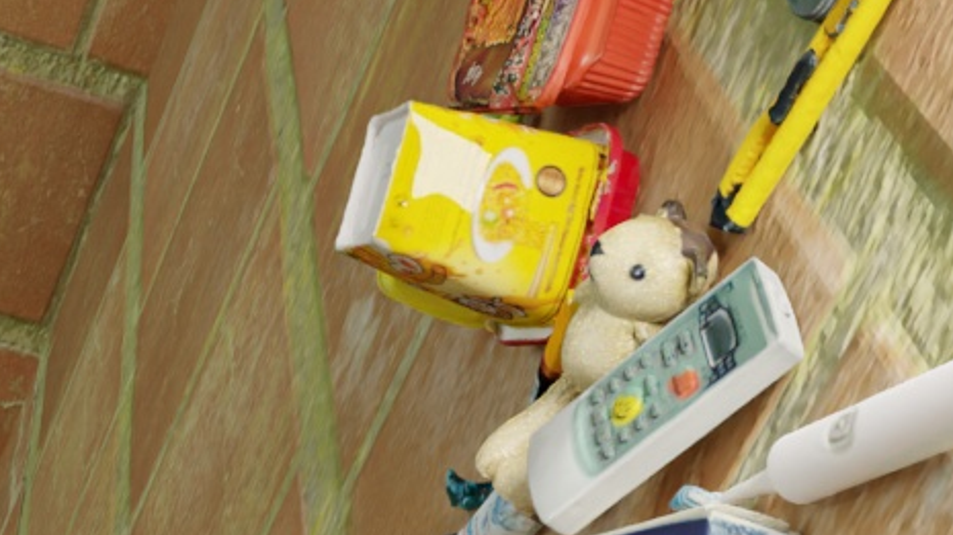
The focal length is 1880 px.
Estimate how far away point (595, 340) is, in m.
0.809
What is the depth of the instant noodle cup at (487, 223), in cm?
96.4
